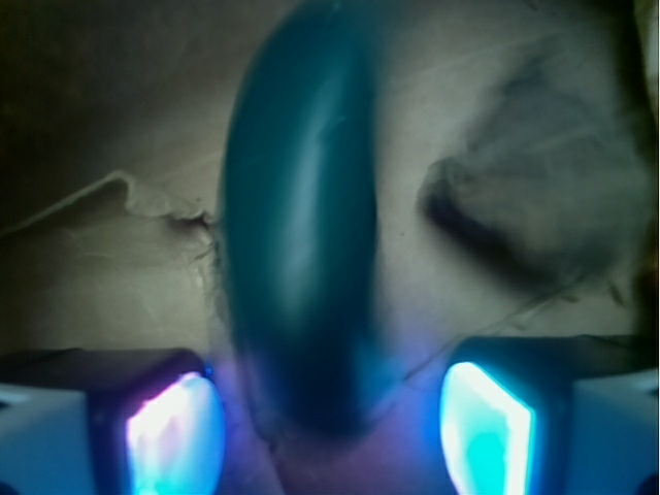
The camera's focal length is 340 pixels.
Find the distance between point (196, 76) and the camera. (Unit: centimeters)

Approximately 7.7 cm

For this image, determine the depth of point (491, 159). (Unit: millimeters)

Approximately 77 mm

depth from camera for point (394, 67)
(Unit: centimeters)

Approximately 8.2 cm

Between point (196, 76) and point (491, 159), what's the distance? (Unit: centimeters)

Approximately 7.1 cm

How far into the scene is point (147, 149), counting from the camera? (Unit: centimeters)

Approximately 7.6 cm

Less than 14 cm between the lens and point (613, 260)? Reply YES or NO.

YES

